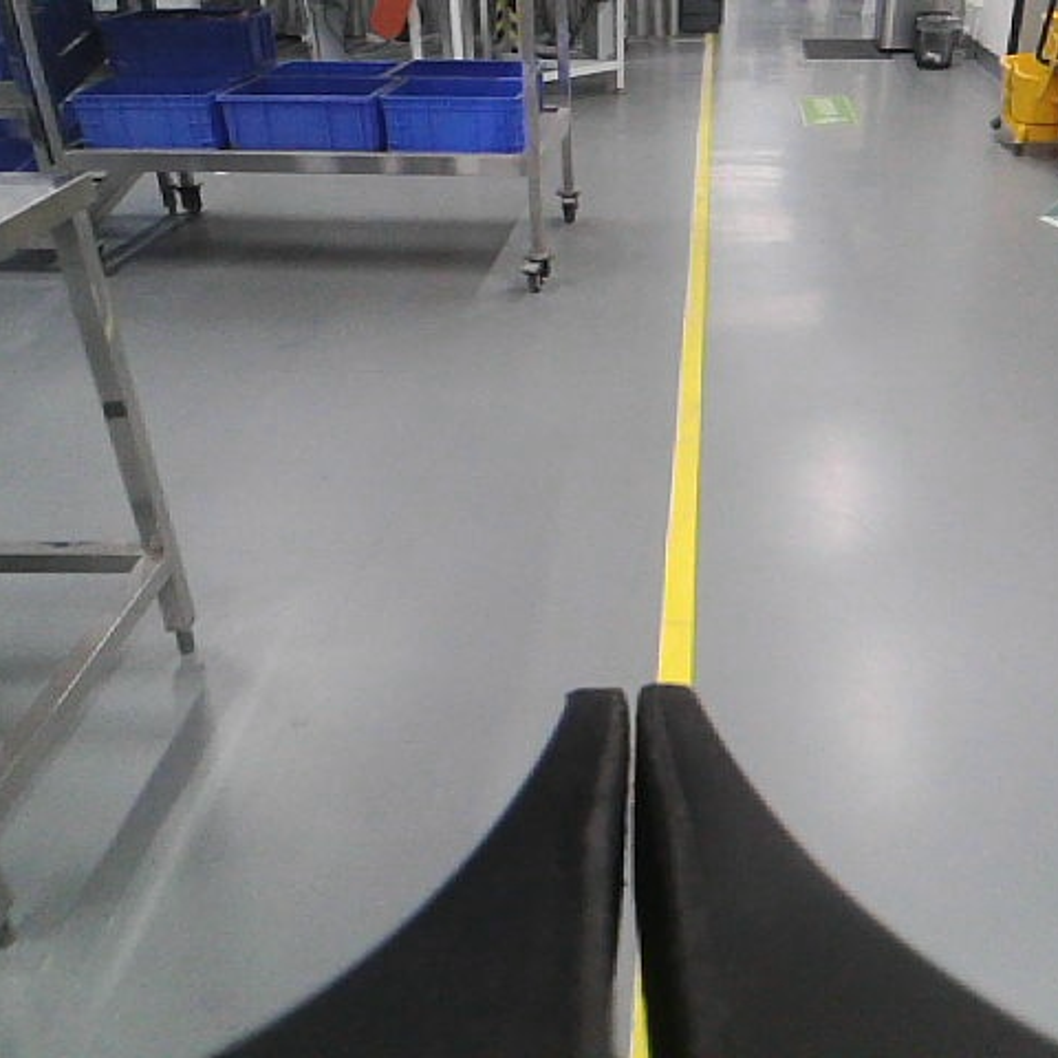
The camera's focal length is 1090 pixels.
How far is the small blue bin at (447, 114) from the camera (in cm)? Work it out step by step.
Physical size ≈ 41.6 cm
Opposite edges: (384, 113), (525, 116)
Size in the image = √((525 − 384)² + (116 − 113)²) = 141 px
Depth = focal length × physical size / size in the image = 1090 × 41.6 / 141 = 321.6 cm
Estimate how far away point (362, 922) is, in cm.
132.9
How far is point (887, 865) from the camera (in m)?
1.401
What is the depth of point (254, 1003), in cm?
123.7
